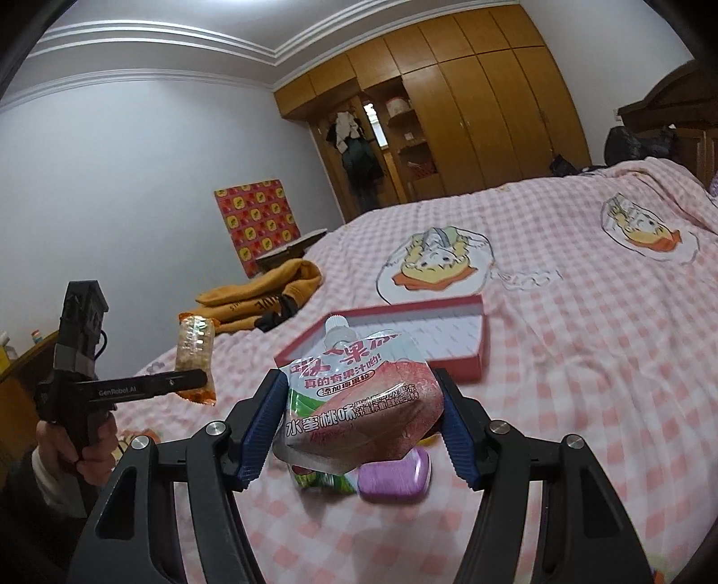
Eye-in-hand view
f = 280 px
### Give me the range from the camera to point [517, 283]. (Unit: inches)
16.9

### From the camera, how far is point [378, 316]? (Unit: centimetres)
48.2

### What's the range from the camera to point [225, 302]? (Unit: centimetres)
73.4

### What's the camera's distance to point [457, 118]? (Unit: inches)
82.3

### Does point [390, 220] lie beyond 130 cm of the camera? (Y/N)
N.

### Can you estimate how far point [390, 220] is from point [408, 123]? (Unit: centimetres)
260.0

